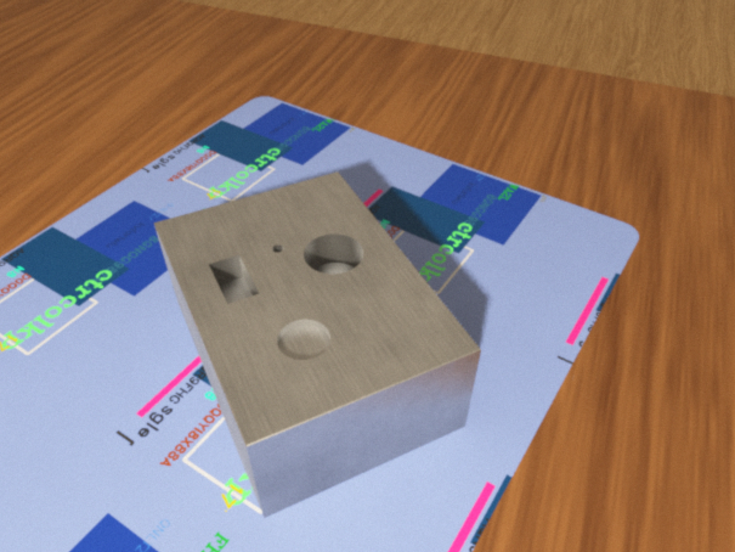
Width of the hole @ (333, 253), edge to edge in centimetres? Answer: About 3.2cm.
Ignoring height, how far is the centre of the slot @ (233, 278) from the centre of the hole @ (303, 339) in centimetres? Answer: About 5.6cm.
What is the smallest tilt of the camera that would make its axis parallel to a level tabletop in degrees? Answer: About 44°.
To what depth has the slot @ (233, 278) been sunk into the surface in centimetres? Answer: About 1.6cm.
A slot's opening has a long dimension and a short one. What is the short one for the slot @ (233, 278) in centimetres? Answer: About 1.6cm.
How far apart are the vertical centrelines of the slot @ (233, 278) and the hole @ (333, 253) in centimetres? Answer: About 5.4cm.
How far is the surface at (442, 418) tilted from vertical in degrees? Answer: About 0°.
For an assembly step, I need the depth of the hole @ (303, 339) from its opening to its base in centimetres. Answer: About 0.4cm.
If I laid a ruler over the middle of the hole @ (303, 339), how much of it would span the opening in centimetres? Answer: About 2.5cm.
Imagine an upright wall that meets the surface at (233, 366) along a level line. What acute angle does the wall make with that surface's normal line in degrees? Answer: About 0°.
